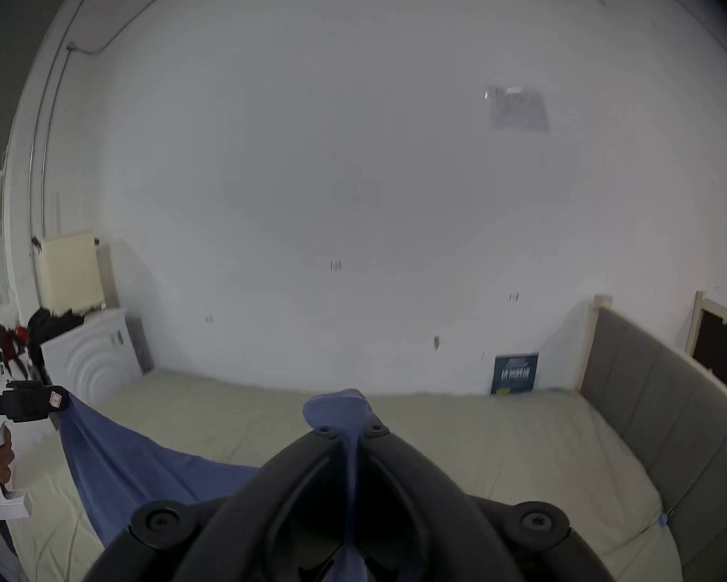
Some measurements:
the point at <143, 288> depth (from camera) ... 43.0 inches
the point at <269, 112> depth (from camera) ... 32.0 inches
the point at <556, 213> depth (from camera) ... 29.3 inches
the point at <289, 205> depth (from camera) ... 34.8 inches
